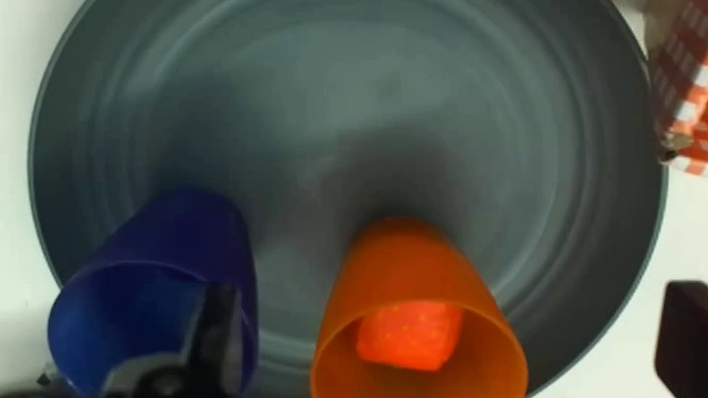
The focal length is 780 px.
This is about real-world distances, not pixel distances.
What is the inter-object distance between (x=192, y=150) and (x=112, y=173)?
36mm

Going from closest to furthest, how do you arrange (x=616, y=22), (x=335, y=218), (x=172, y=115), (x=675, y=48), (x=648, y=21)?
(x=675, y=48)
(x=616, y=22)
(x=648, y=21)
(x=172, y=115)
(x=335, y=218)

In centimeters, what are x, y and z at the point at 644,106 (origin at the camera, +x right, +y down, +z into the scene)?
(10.7, -3.4, 29.7)

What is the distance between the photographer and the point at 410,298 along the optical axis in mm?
267

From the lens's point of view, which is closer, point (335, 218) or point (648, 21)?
point (648, 21)

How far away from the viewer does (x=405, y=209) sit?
34.7 cm

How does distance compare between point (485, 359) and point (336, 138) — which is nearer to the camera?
point (485, 359)

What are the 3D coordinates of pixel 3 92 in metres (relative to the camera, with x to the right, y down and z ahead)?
(-0.153, -0.046, 0.329)

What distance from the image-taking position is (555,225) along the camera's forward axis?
343 mm

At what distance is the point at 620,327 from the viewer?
38.8 cm

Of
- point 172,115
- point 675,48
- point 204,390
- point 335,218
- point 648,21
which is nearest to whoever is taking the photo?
point 204,390

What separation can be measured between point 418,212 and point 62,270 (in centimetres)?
15.7

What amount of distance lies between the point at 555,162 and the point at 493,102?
0.124ft

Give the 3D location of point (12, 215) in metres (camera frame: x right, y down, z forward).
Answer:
(-0.162, 0.008, 0.358)

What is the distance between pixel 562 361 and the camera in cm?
34.9

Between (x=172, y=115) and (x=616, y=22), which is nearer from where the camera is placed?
(x=616, y=22)

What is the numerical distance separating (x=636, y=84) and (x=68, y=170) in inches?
8.87

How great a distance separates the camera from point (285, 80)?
32.0cm

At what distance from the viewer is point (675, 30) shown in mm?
256

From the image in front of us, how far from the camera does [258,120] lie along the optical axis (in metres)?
0.33

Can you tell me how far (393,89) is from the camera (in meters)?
0.32

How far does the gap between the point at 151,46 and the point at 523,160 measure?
0.16m

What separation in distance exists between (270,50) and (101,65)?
6.7 centimetres
